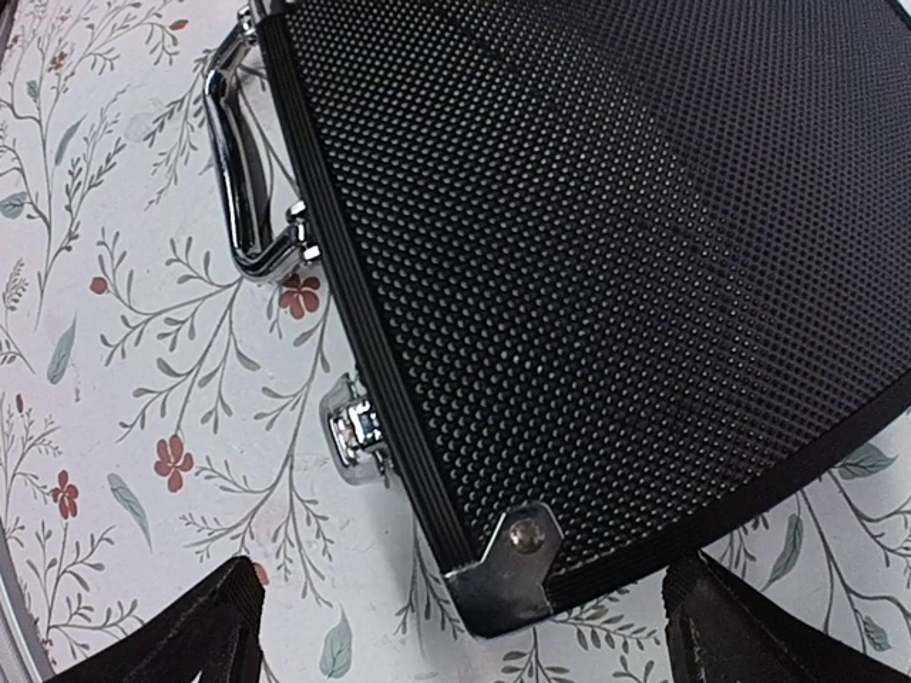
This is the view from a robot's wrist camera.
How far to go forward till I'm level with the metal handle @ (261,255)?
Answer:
3.3in more.
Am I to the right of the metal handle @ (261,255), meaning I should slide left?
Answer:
yep
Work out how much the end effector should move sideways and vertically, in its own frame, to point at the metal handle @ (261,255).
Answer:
Go 2.6in to the left and 1.9in up.
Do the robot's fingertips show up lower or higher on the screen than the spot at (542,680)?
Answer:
In the shot, the robot's fingertips appear higher than the spot at (542,680).
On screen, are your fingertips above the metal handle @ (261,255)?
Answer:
Nope.
